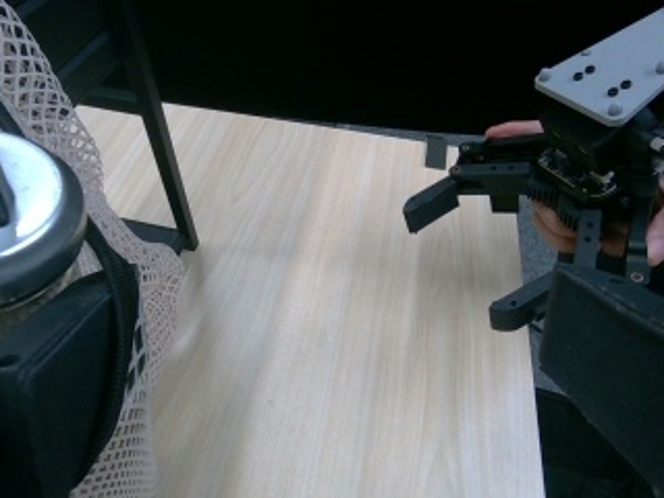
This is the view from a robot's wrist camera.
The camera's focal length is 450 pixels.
Can you tell if point (474, 330) is closer to the camera than point (364, 202)?
yes
What distance is point (164, 463) from the camera at, in inches? Leave out the unit.
10.9
Work out how far point (430, 308) is from the camera's viewpoint. (in inches) Leave out the unit.
14.2
Report the depth value at point (349, 453). (in inches) Leave out the unit.
11.4
what's the real distance point (349, 453) to point (364, 202)
(in inches) Leave out the unit.
8.8
distance point (164, 463) and point (474, 330)
(in inches) Leave out the unit.
9.3
depth from camera for point (577, 111)
(in inches) Leave out the unit.
9.9
